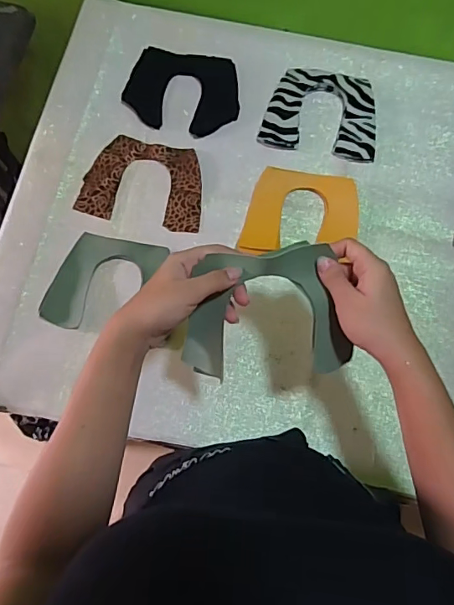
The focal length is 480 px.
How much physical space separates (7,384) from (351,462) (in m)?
0.42

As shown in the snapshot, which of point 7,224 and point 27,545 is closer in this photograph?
point 27,545

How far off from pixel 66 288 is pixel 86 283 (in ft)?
0.08

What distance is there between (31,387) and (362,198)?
1.598 feet

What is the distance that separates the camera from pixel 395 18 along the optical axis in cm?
64.9

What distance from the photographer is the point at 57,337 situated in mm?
595

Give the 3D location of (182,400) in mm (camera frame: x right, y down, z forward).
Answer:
(-55, 120, 585)

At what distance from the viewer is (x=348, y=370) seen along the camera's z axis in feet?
1.93

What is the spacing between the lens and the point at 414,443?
38.2 cm

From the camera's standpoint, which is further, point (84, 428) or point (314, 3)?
point (314, 3)

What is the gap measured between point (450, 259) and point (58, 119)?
0.56 metres

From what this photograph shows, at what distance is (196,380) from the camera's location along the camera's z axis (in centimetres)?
59.1

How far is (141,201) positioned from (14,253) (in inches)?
6.97

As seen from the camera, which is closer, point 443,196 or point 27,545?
point 27,545

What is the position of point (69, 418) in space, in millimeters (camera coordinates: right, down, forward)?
(-127, 93, 387)

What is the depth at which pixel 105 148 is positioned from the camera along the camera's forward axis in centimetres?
65.7

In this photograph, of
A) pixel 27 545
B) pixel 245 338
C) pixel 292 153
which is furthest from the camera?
pixel 292 153

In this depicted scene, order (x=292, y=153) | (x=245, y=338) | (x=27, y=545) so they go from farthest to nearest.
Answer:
(x=292, y=153), (x=245, y=338), (x=27, y=545)

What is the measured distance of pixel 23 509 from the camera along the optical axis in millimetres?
363

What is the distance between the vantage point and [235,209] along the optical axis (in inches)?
25.31

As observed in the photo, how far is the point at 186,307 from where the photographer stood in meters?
0.41

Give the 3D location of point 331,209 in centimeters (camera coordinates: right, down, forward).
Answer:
(13.7, -12.3, 63.2)

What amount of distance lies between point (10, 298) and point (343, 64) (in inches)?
22.13
